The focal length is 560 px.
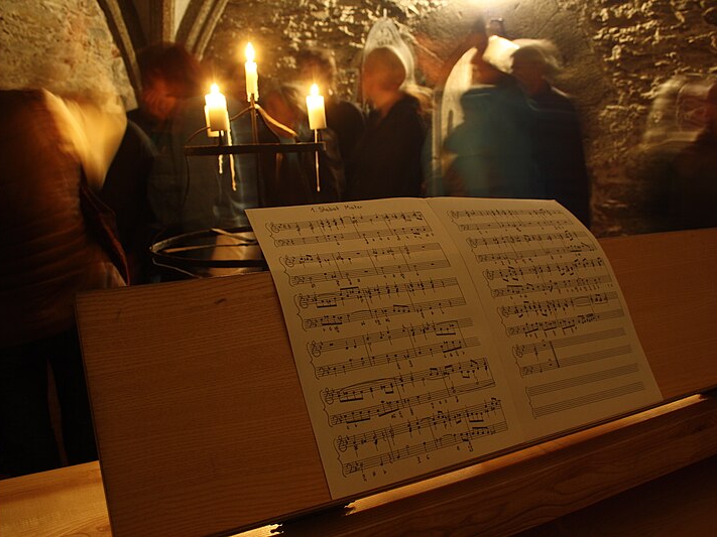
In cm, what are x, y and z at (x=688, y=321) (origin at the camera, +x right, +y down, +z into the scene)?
(69, 11, 117)

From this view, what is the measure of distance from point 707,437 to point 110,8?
240cm

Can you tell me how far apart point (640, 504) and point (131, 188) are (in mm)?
2079

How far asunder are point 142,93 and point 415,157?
4.38 ft

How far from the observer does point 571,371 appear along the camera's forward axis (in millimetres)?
970

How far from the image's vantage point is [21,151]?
2011mm

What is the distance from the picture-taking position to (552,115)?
3056mm

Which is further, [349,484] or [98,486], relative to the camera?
[98,486]

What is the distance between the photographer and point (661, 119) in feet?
10.1

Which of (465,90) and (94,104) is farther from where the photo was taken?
(465,90)

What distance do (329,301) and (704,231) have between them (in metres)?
1.02

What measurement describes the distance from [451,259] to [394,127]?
2.02 m

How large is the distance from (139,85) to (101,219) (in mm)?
574

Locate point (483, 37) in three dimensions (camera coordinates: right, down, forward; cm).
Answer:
(66, -122, 297)

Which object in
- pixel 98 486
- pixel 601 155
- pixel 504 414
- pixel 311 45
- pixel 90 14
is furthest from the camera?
pixel 601 155

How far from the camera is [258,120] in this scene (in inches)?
107

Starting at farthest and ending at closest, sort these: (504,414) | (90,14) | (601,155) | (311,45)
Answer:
(601,155) → (311,45) → (90,14) → (504,414)

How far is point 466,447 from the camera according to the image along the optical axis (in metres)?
0.82

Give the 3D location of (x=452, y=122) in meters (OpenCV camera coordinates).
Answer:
(0.49, -0.76, 2.95)

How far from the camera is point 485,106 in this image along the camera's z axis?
2979mm

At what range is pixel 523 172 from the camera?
3.05m

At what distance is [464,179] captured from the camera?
298 cm

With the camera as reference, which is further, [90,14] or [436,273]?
[90,14]
